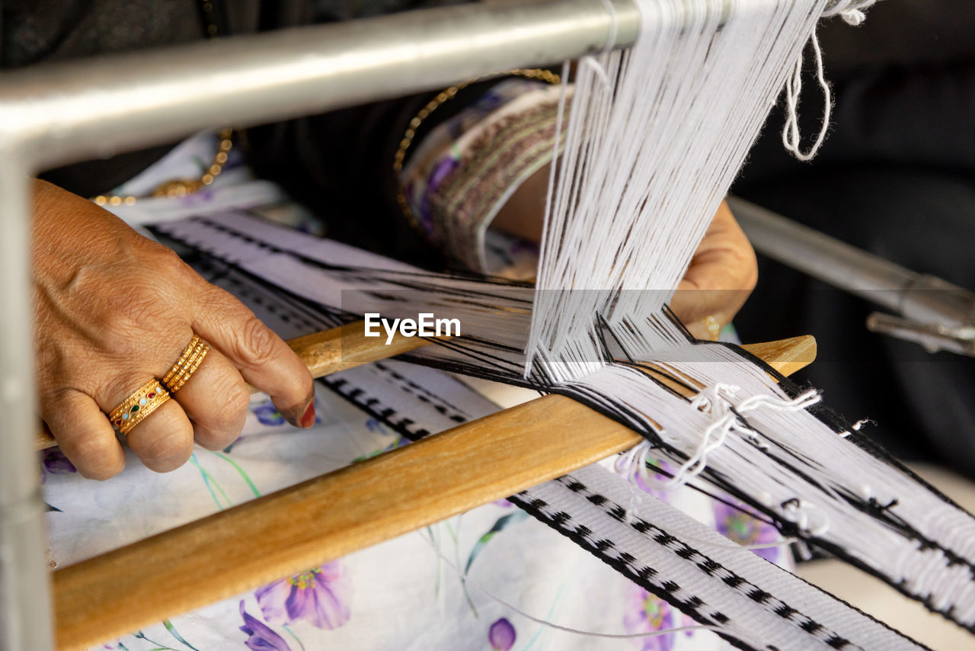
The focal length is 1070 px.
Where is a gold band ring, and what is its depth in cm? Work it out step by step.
Pixel: (139, 406)
Endpoints: (113, 424), (163, 386)
Apparent size = √((163 − 113)² + (424 − 386)²) = 63 px
Actual size ≈ 2.1 cm
Distance = focal length × actual size ÷ apparent size = 1070 × 2.1 ÷ 63 = 35.7 cm
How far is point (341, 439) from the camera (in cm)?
43.5
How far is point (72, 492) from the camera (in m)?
0.383
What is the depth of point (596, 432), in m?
0.325
